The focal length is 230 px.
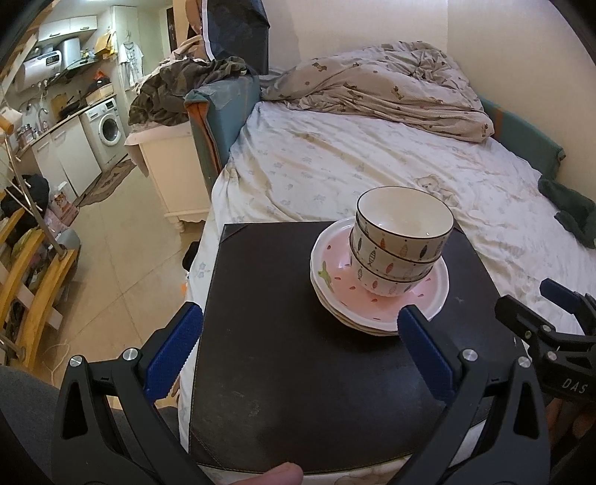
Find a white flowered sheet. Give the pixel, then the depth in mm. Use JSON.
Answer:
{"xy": [372, 163], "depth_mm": 556}

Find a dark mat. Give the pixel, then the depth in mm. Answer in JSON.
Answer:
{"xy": [298, 354], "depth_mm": 243}

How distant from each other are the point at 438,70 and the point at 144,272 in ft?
6.489

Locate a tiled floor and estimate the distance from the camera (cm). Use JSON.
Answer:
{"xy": [112, 232], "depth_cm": 108.6}

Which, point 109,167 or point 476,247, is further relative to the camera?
point 109,167

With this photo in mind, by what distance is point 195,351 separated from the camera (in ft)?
0.783

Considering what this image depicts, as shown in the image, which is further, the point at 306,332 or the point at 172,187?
the point at 172,187

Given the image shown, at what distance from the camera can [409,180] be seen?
0.518m

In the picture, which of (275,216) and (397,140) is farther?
(397,140)

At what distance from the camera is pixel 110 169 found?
1736 mm

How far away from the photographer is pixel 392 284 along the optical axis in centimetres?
22.7

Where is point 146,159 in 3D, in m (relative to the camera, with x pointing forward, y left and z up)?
(0.722, 0.609, 0.319)

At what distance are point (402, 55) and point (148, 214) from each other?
189.1 cm

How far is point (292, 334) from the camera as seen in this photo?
0.261 metres

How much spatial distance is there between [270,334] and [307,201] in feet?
0.895

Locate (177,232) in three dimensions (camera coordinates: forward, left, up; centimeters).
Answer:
(104.6, 61.6, 3.9)

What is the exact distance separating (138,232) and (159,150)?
0.612 metres

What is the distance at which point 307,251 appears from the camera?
14.02 inches

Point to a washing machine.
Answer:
[106, 124]

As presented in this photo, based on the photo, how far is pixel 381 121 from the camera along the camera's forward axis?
0.849 meters

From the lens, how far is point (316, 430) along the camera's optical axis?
0.178m
